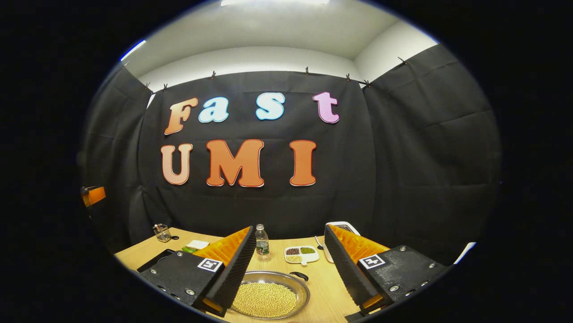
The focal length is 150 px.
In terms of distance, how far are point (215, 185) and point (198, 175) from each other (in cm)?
13.4

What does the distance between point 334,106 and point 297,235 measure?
102.4cm

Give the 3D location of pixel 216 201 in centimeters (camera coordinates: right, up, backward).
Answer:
(-43.7, -25.1, -77.7)

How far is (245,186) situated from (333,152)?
0.590 m

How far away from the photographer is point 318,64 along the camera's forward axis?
1.098 meters

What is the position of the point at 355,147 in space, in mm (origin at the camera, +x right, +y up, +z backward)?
(462, 136, -894)

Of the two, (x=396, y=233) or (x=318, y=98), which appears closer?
(x=396, y=233)

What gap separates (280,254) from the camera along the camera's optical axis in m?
0.560

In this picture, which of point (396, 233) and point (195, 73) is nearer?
point (396, 233)

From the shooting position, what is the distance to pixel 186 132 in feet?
2.505

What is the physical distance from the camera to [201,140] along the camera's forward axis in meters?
0.788

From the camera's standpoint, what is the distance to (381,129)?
0.877 metres

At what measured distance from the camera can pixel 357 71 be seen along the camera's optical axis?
1.167 metres

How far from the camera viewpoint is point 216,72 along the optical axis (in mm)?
906

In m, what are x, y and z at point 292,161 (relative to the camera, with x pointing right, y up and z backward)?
(0.031, 0.022, -0.840)

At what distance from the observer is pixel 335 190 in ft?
2.795

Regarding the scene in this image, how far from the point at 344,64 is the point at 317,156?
4.410ft

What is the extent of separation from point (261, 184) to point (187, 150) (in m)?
0.548

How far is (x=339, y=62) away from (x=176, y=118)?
5.630ft

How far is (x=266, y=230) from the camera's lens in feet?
2.610

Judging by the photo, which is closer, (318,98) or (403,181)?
(403,181)
